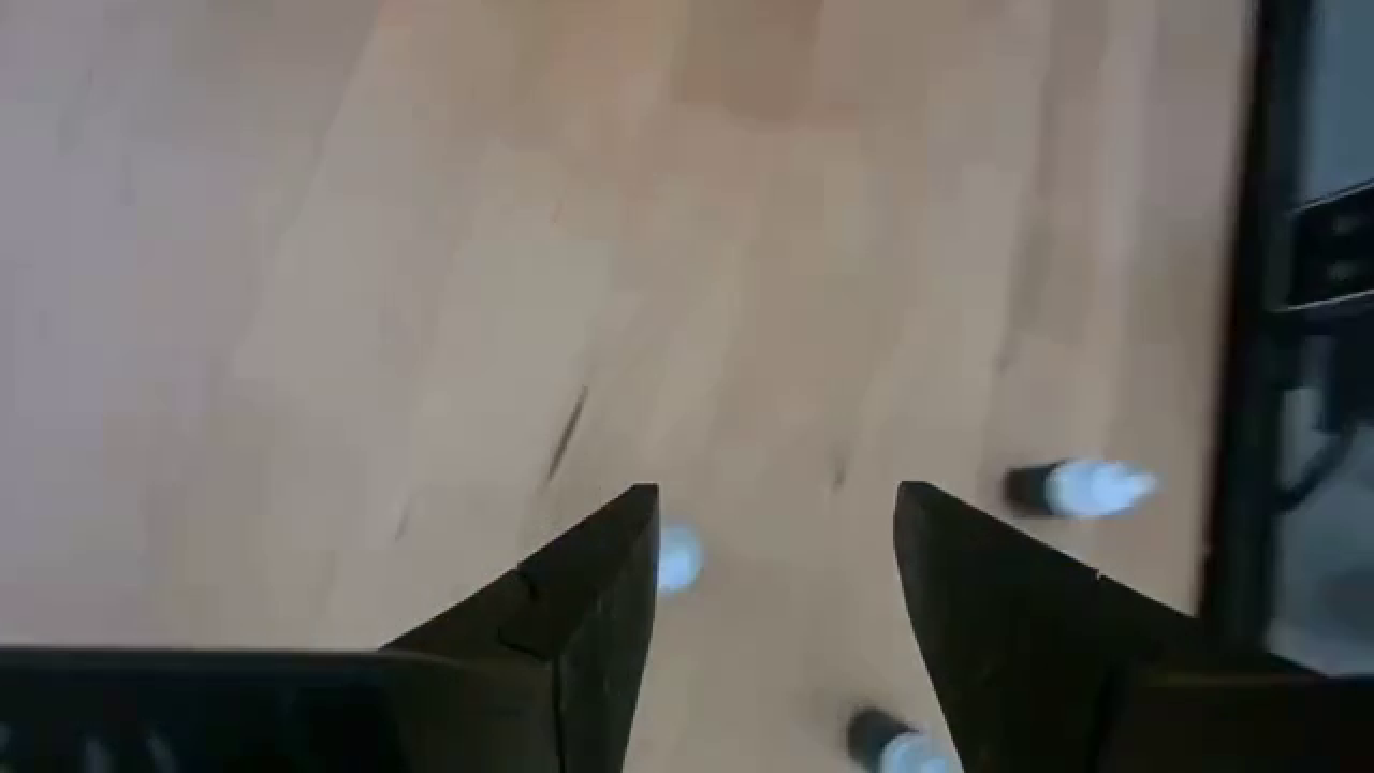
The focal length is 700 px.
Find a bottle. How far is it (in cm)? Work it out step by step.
Position in the image: (1076, 486)
Opposite edges: (1080, 460), (1080, 518)
Span in the image = 518 − 460 = 58 px
Physical span ≈ 1.7 cm
Depth = focal length × physical span / span in the image = 700 × 1.7 / 58 = 20.5 cm
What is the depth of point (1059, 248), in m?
0.260
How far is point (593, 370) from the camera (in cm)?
21.5
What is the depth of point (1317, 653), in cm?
25.1
